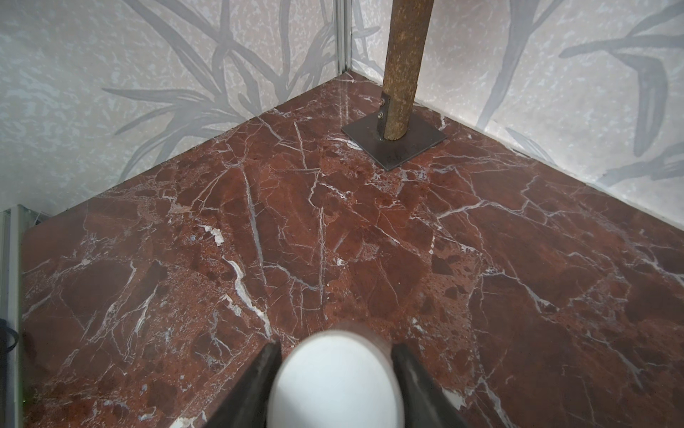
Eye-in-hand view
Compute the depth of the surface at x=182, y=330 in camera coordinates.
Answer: 279 mm
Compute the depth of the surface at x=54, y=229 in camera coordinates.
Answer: 379 mm
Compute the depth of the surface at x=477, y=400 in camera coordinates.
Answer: 227 mm
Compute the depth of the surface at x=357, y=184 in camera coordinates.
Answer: 392 mm
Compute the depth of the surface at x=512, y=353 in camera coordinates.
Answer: 246 mm
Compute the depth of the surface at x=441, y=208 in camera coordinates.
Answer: 355 mm
